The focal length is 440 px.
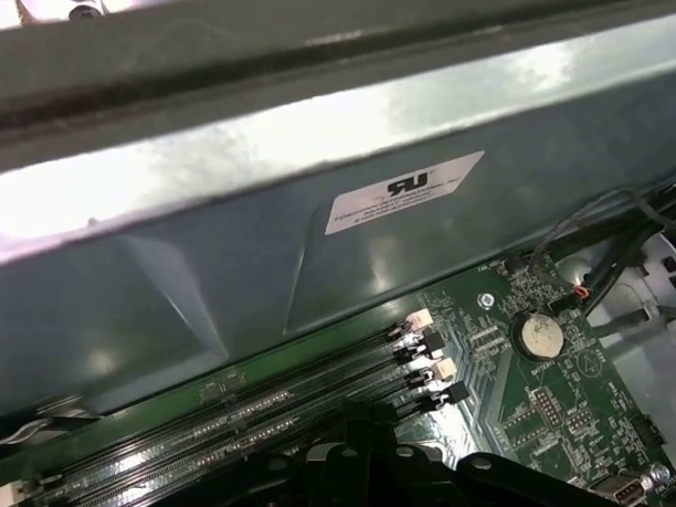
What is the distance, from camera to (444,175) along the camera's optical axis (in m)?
0.085

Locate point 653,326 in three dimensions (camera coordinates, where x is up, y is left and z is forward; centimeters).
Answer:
(-3.9, -16.7, 22.6)

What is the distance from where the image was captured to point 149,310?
0.316 ft

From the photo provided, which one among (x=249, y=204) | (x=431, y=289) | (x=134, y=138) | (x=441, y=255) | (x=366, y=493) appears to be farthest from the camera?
(x=431, y=289)

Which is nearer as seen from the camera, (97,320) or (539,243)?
(97,320)

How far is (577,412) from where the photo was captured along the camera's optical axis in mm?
189

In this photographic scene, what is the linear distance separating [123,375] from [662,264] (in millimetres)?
261

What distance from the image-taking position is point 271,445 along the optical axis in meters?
0.165

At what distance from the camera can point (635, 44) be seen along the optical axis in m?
0.048

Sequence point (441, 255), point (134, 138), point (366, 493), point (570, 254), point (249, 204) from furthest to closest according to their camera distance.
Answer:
1. point (570, 254)
2. point (441, 255)
3. point (366, 493)
4. point (249, 204)
5. point (134, 138)

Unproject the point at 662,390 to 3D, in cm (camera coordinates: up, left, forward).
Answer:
(-6.9, -16.3, 21.4)

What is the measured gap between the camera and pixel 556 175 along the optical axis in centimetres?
11.9

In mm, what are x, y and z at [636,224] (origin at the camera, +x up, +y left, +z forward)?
(16, -163, 235)

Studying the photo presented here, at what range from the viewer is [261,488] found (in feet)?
0.317

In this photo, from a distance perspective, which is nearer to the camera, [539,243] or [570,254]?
[539,243]

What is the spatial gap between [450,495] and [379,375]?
9.1 centimetres

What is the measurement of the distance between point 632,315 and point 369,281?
0.554 ft

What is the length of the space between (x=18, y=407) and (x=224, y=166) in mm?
134

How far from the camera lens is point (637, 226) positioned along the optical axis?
0.233 m

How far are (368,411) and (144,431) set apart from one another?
8.4cm

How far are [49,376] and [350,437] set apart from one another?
0.267 feet

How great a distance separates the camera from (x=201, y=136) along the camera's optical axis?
35 mm

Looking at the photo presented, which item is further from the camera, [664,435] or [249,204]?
[664,435]
